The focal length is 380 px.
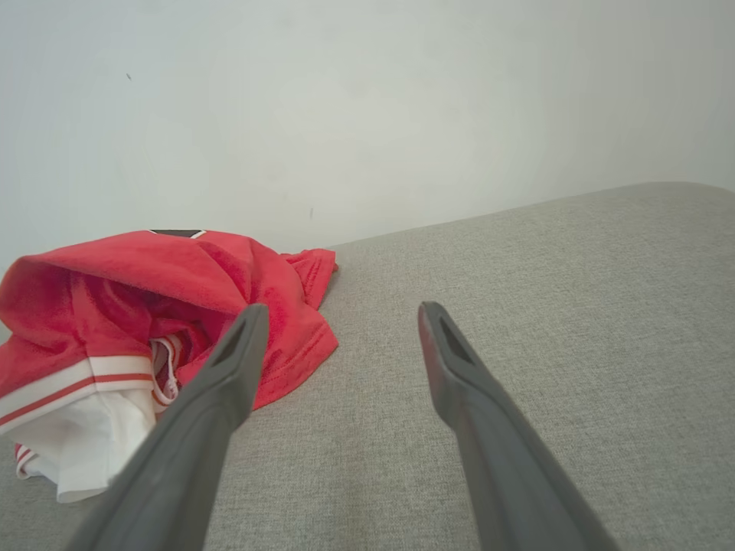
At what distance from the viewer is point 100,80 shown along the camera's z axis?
1.701ft

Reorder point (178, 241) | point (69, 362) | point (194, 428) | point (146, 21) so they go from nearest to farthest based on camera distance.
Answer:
point (194, 428) < point (69, 362) < point (178, 241) < point (146, 21)

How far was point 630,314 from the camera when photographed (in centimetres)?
23.3

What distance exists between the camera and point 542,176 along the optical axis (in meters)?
0.562

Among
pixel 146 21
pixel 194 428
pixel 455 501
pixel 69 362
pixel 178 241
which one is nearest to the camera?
pixel 194 428

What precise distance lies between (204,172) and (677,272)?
579 millimetres

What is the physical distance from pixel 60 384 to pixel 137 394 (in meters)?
0.038

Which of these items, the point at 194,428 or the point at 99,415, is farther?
the point at 99,415

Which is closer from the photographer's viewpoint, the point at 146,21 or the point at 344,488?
the point at 344,488

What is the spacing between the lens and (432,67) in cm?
50.6

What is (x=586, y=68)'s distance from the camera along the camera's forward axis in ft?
1.641

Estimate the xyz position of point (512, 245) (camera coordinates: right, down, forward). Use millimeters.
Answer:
(131, -27, 343)

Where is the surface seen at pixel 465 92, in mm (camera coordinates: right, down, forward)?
(130, -243, 518)

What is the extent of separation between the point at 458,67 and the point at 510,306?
379 millimetres

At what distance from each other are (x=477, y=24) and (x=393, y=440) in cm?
50.8

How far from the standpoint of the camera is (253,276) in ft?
0.820

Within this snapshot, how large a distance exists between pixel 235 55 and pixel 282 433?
0.497 m

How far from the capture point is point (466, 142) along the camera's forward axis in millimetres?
545

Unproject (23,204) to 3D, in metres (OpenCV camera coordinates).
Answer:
(-0.571, -0.119, 0.599)

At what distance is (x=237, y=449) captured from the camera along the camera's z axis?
0.205 m

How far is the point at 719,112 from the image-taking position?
0.513 metres

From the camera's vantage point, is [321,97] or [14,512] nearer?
[14,512]

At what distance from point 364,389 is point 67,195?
0.639 meters
